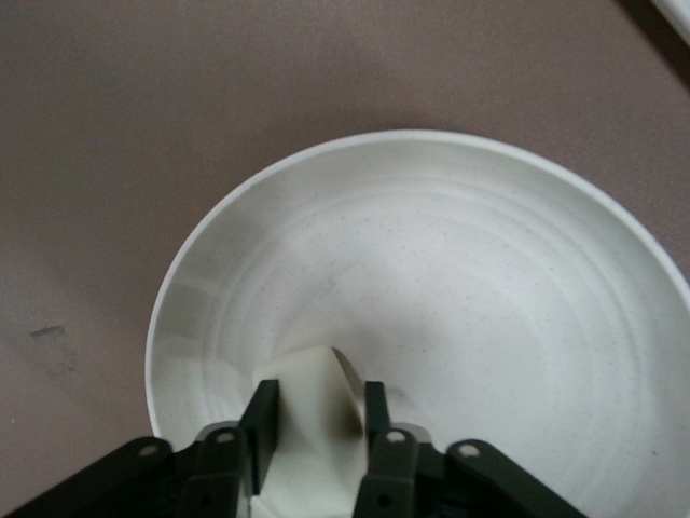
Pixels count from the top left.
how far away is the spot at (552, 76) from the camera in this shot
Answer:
Estimated at 5 in.
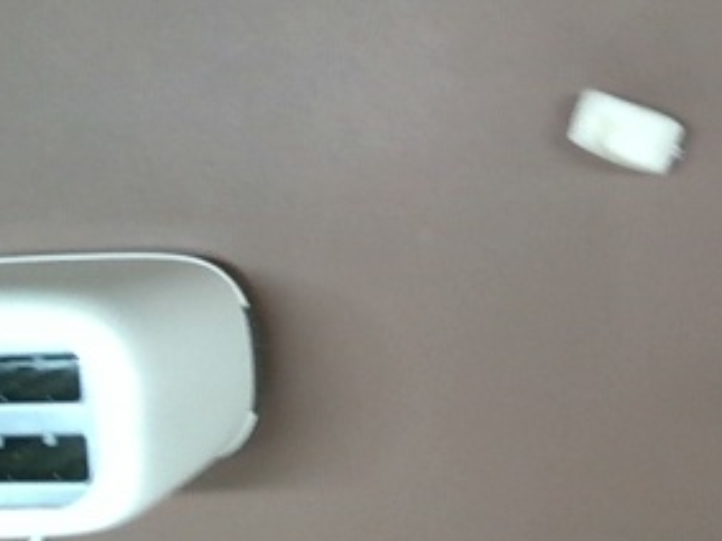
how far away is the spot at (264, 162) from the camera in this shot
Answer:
Estimated at 26 in.
